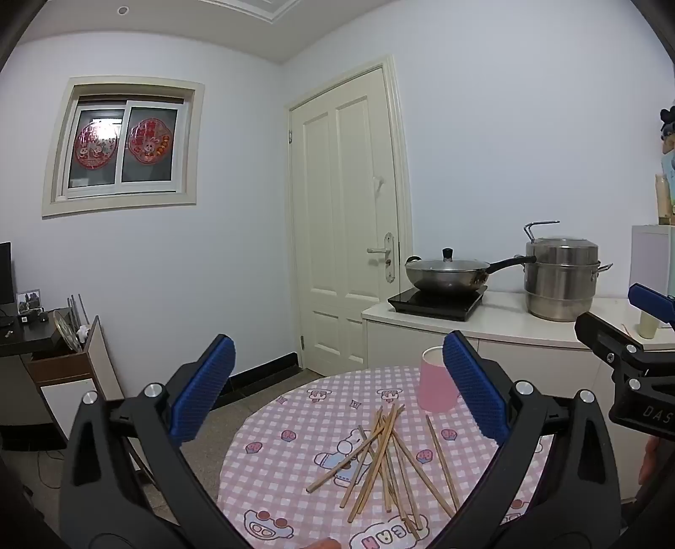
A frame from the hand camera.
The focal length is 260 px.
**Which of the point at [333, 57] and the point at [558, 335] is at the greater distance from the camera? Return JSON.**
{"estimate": "point at [333, 57]"}

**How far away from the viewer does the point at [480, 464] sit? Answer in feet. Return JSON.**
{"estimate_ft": 0.8}

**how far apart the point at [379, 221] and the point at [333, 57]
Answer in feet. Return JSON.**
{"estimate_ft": 4.1}

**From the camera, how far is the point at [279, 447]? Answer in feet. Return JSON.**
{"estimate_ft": 1.1}

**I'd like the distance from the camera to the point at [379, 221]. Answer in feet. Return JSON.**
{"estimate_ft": 4.5}

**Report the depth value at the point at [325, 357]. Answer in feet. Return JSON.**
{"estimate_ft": 5.8}

